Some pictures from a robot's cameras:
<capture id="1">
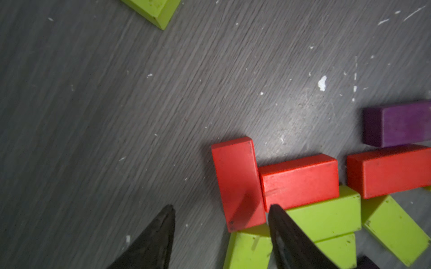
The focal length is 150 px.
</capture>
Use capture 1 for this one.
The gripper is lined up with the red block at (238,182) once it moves 0.013 meters right and 0.011 meters up.
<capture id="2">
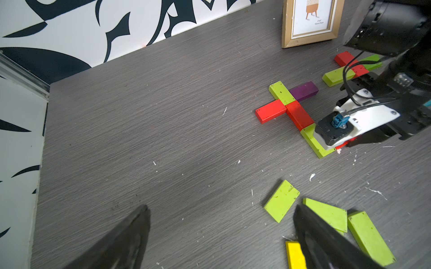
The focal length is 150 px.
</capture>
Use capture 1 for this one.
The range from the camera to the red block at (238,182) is 0.104 meters.
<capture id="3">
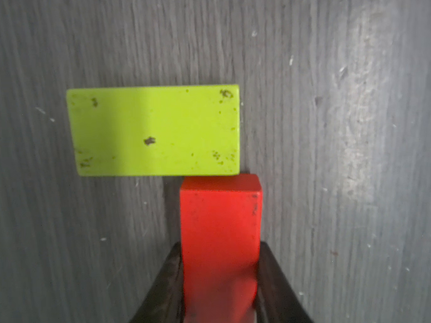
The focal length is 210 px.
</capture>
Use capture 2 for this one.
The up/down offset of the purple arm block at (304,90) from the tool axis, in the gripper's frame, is 0.008 meters up.
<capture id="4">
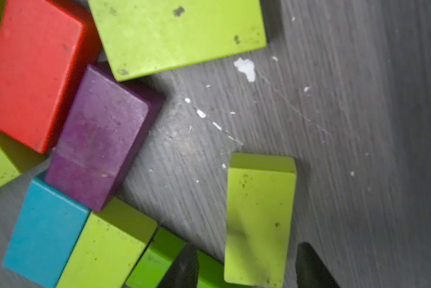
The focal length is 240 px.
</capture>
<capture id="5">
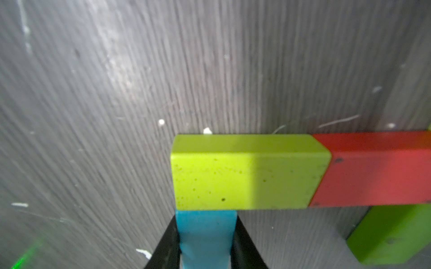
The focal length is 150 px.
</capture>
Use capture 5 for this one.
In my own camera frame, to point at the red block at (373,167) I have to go up.
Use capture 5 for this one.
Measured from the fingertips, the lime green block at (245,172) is 0.055 meters away.
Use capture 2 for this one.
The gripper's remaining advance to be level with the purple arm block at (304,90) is 0.273 meters.
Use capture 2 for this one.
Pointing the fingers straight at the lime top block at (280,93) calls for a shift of 0.137 meters right and 0.003 meters up.
